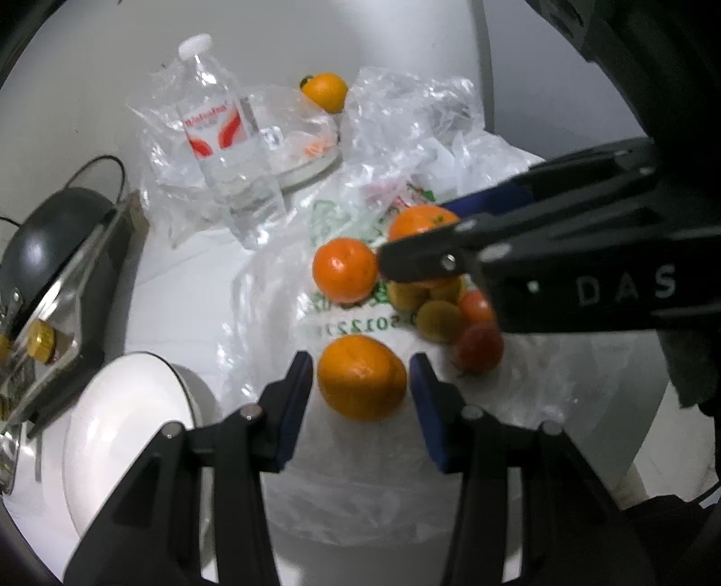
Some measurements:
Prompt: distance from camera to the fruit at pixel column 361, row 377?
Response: 109 mm

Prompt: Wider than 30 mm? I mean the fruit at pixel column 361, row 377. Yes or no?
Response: Yes

